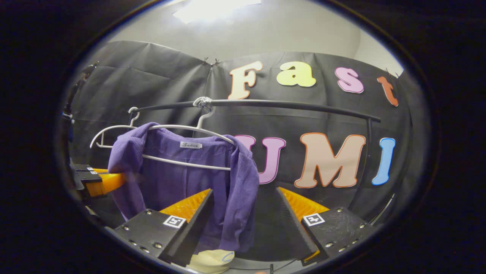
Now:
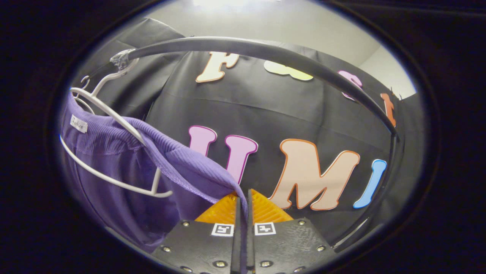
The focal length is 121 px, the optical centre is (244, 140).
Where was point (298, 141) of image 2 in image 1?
[312, 134]
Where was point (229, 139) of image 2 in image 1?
[265, 140]
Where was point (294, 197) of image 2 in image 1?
[318, 176]
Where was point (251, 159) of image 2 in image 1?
[282, 152]
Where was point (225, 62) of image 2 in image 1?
[247, 82]
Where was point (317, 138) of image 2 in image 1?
[326, 129]
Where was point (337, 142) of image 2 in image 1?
[344, 130]
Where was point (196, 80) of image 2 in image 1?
[228, 99]
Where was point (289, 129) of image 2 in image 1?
[305, 126]
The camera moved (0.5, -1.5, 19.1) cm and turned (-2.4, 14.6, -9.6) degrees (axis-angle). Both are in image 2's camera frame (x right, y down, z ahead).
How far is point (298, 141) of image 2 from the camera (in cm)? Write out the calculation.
Same point in image 1: (312, 134)
Lens distortion: too large to triangulate
Depth: about 34.8 cm
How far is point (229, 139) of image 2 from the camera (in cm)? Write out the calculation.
Same point in image 1: (265, 140)
Lens distortion: small
Without the rotation = (265, 140) rotated by (2.4, -14.6, 9.6) degrees = (234, 136)
Disparity in x = 234 - 229 = 5 px, too small to triangulate
Depth: about 43.4 cm
